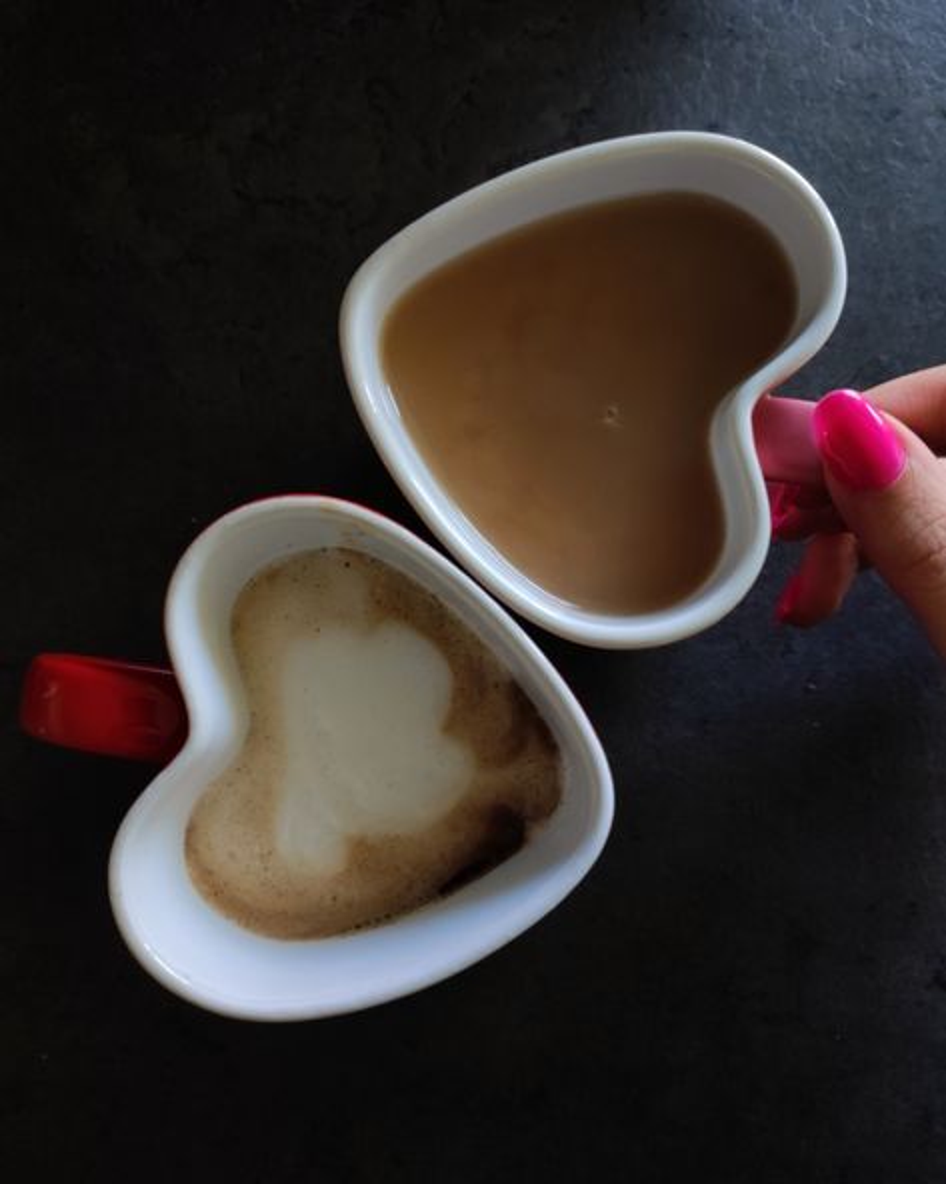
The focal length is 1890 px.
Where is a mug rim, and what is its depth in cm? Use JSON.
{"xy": [229, 747], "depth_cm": 38.9}
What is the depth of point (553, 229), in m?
0.374
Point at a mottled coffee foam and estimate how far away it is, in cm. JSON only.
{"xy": [391, 849], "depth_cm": 39.9}
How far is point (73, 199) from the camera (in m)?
0.416
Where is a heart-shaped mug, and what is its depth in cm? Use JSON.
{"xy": [221, 737], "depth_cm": 38.0}
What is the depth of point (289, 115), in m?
0.418
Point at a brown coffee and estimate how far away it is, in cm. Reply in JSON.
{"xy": [591, 389], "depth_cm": 37.9}
